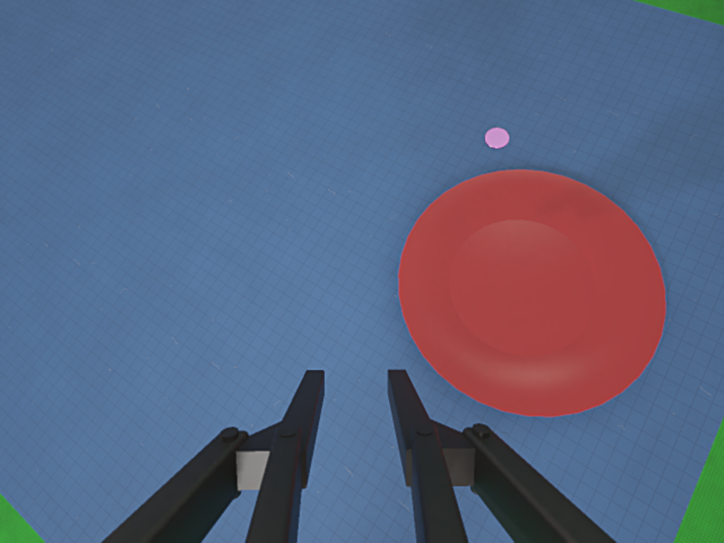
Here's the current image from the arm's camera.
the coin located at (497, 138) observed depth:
34.3 cm.
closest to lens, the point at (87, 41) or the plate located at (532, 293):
The plate located at (532, 293).
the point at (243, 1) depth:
44.1 cm.
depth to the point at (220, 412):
31.1 cm.
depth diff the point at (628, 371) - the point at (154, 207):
-11.3 cm.
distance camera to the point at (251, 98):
39.9 cm.
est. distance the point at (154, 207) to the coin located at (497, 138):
37.7 cm.
